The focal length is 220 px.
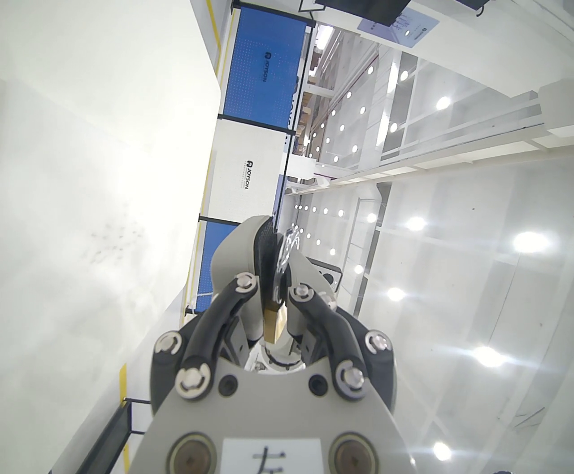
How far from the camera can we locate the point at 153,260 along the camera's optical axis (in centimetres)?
38.8

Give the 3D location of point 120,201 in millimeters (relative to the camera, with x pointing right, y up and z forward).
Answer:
(-190, 43, 251)

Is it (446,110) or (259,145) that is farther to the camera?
(446,110)

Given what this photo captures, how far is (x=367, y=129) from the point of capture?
27.521 feet

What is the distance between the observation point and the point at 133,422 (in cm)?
204.1

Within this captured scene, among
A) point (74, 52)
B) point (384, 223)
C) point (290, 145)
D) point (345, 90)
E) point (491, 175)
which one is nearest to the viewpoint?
point (74, 52)

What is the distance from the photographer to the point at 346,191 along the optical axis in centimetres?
1011.9

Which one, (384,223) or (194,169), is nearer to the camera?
(194,169)

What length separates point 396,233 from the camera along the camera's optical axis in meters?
7.229

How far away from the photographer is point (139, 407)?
85.18 inches

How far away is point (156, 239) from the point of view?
0.381m

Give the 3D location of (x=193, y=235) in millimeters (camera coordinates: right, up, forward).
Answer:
(-261, 7, 654)

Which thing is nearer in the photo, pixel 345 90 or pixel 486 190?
pixel 486 190

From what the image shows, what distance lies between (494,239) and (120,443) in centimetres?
676.7

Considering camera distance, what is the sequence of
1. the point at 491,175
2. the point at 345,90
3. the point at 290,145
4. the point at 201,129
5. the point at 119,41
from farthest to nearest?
the point at 345,90 → the point at 491,175 → the point at 290,145 → the point at 201,129 → the point at 119,41

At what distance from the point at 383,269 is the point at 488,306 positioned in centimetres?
350.8

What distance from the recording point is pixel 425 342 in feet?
18.920

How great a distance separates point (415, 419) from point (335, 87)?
13.356 metres

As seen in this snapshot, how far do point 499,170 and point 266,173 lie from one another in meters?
5.091

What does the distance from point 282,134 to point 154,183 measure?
2973mm

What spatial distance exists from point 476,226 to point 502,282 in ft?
4.311

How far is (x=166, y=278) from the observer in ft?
1.599

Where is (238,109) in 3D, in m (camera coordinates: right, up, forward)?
(-0.549, 1.766, 2.909)
